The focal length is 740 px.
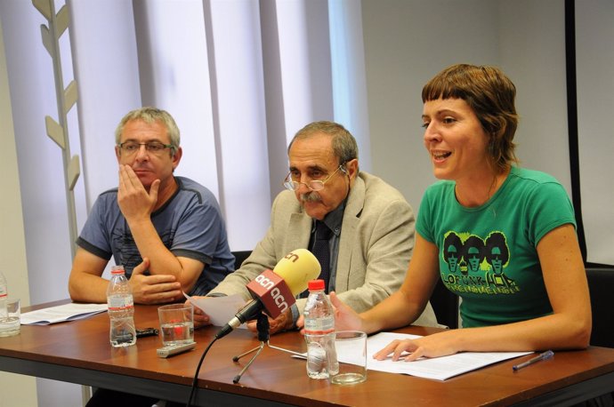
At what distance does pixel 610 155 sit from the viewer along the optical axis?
4.03 meters

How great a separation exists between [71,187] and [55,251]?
0.45m

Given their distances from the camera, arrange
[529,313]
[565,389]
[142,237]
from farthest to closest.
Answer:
[142,237], [529,313], [565,389]

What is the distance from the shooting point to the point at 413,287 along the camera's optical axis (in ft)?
7.26

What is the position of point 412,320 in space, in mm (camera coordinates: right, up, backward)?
(312, -346, -2193)

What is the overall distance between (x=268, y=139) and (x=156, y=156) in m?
1.16

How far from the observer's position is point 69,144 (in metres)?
3.69

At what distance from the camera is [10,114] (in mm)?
3623

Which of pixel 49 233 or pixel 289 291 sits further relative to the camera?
pixel 49 233

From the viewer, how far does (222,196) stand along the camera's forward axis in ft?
13.1

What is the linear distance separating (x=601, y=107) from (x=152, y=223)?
255 cm

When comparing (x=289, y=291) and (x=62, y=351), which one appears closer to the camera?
(x=289, y=291)

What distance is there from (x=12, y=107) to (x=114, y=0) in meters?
0.74

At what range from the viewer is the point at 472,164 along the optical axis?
203 centimetres

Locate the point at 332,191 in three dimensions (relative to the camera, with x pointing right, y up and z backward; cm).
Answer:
(9, 4, -261)

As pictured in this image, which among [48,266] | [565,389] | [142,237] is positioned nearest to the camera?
[565,389]

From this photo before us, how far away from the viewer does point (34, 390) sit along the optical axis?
3.69 m

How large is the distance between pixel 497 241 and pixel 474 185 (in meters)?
0.19

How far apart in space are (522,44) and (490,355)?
132 inches

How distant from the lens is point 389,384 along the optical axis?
5.03 ft

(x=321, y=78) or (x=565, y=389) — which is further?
(x=321, y=78)

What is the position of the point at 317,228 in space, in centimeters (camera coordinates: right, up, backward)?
(4, -9, -271)

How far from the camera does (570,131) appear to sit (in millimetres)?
4258
